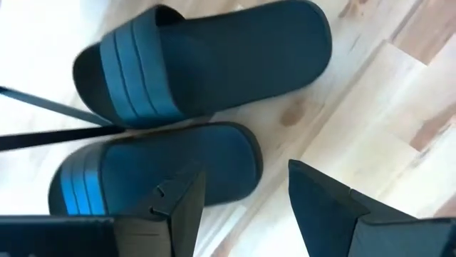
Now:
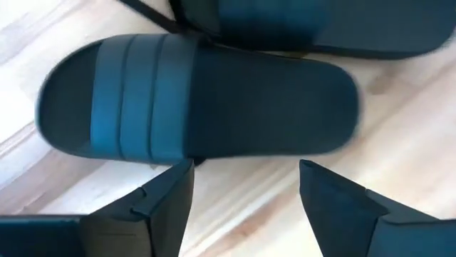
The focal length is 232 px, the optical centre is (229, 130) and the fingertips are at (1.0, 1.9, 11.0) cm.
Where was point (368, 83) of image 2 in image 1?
[279, 117]
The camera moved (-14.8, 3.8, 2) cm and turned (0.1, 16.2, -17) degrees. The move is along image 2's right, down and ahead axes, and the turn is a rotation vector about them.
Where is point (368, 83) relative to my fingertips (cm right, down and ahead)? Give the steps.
Match in image 1: (279, 117)
Lens distortion: small
Without the rotation = (279, 117) rotated by (-0.1, -16.2, 17) degrees = (215, 123)
Parallax in x = 215 - 368 = -153 px
Pixels from centre = 215 - 229 = -14 px
Depth = (focal length · move right - pixels from centre · move ahead) / parallax = (232 · (-14.8) - (-14) · 2) / (-153) = (-3433.6 - (-28)) / (-153) = -3405.6 / (-153) = 22.3 cm
Right of the camera = (x - centre x) · depth / focal length = (368 - 229) · 22.3 / 232 = 13.4 cm
Down from the camera = (y - centre y) · depth / focal length = (83 - 130) · 22.3 / 232 = -4.5 cm
Offset = (right, down, depth) - fingertips = (13.4, -4.5, 22.3) - (1.0, 1.9, 11.0) = (12.4, -6.4, 11.3) cm
Would closing now pinch that exact spot? no
